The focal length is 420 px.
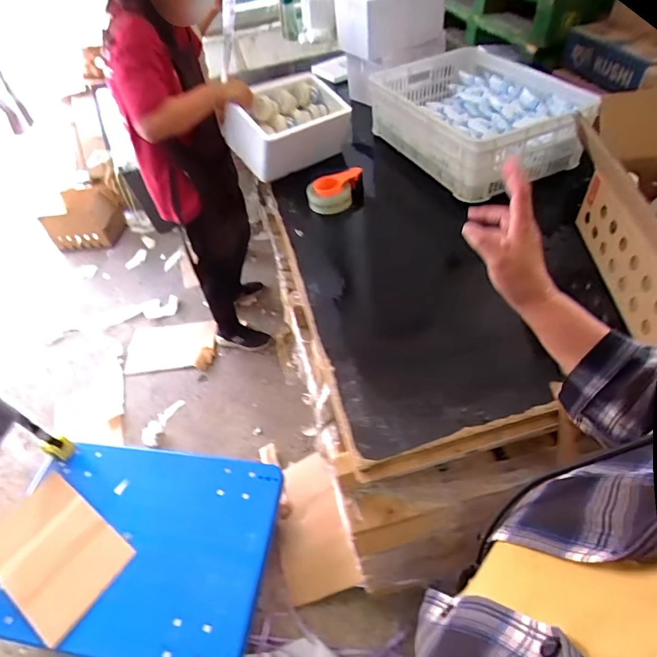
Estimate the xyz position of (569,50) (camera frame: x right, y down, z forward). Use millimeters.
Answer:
(863, -998, 1514)

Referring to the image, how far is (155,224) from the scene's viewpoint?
255.4 cm

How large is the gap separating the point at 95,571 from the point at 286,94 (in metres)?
1.523

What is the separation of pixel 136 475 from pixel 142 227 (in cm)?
170.7

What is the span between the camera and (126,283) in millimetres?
2313

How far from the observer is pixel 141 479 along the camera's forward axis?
1358 mm

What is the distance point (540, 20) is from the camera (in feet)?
5.253

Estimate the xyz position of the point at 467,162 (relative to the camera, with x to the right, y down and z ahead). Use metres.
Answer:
(0.363, -0.433, 1.104)

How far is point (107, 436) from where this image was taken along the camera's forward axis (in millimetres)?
1744

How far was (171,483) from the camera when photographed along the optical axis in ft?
4.384

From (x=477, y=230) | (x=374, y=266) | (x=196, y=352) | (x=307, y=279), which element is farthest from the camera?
(x=196, y=352)

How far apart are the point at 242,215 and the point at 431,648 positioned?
61.83 inches

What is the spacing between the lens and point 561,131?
107.7 centimetres

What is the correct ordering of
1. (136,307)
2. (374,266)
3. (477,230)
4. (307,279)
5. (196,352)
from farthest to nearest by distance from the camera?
(136,307)
(196,352)
(374,266)
(307,279)
(477,230)

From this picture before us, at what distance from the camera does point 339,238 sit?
1.396 m

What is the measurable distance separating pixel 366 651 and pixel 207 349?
128.0cm

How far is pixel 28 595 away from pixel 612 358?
1.499m

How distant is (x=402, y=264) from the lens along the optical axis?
1519mm

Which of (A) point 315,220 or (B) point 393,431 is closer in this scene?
(B) point 393,431

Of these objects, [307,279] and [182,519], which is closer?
[307,279]

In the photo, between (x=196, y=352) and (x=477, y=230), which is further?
(x=196, y=352)

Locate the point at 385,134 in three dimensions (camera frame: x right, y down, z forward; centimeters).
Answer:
(18.6, -63.2, 137.8)

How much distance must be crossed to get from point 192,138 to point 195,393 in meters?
1.019
